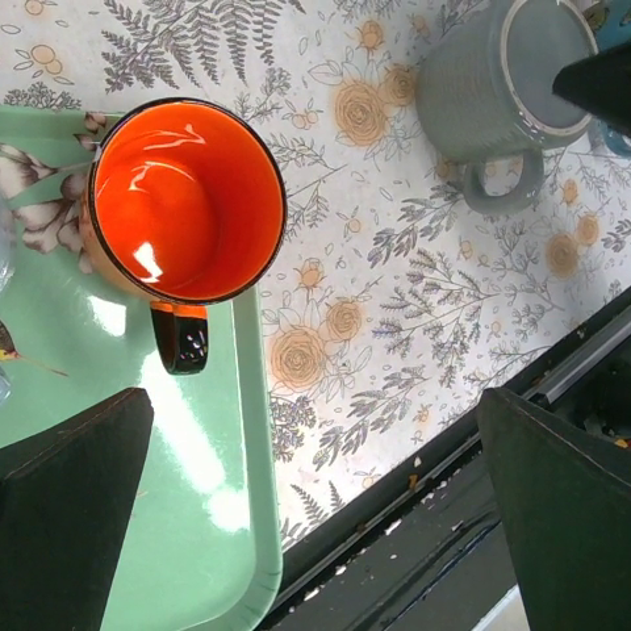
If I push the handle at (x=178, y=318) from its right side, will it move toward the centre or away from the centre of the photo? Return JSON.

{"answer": "away from the centre"}

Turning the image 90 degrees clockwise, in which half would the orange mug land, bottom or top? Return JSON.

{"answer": "top"}

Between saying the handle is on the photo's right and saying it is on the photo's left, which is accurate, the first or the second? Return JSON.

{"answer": "the second"}

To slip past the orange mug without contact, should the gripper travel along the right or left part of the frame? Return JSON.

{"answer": "right"}

